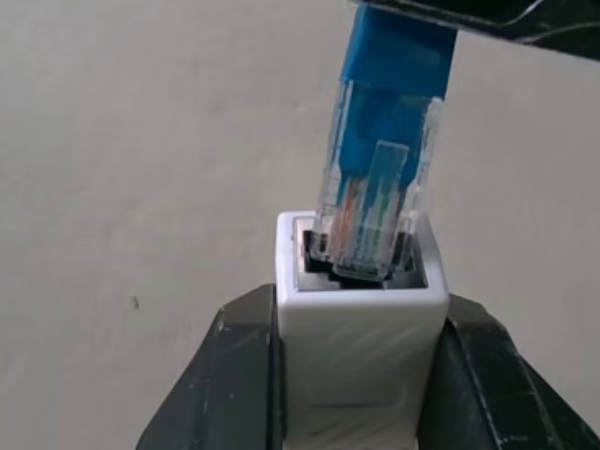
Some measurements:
Please report the distance between the lens and point <450, 419>. (in millimetres) A rough figure will do.
Approximately 74 mm.
How far away from the viewer does point <327, 301> sit, in millimetres? A rough figure will do.
Approximately 77 mm.
Judging from the image, how far is point <335, 211> from point <450, 419>, in millimetres? A rough figure will do.
Approximately 28 mm.
Depth estimate for point <286, 413>, please. (in millimetres) A rough figure will do.
Approximately 84 mm.
So how far is point <286, 413> from point <327, 301>, in millimetres? A rough figure will do.
Approximately 18 mm.
Which one is more in the foreground, point <97, 10> or point <335, 211>?
Point <335, 211>.
What's the distance from my viewpoint to point <386, 290>, in millimetres? A rough figure will do.
Approximately 78 mm.
How far off is point <584, 13> from whoever took this picture, in millimetres? A rough figure will do.
Approximately 67 mm.
